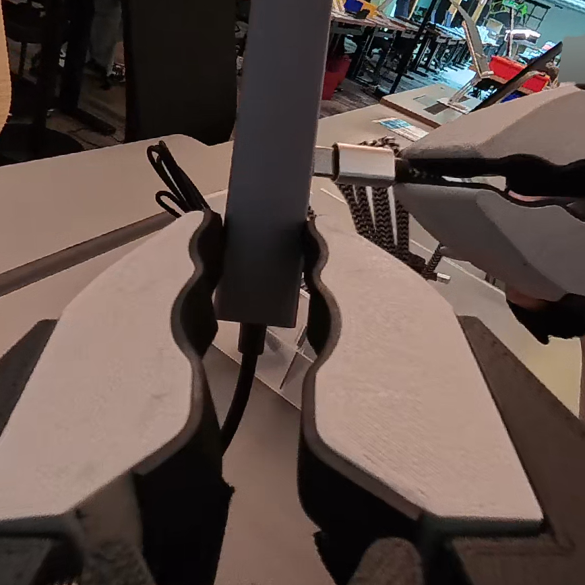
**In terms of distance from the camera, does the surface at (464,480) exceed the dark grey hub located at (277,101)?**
no

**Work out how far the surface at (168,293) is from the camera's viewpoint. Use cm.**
9.8 cm

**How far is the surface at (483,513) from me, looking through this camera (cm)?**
6.7 cm

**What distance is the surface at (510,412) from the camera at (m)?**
0.080 m

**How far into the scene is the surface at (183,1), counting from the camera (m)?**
0.991 m

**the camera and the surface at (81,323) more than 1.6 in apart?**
yes

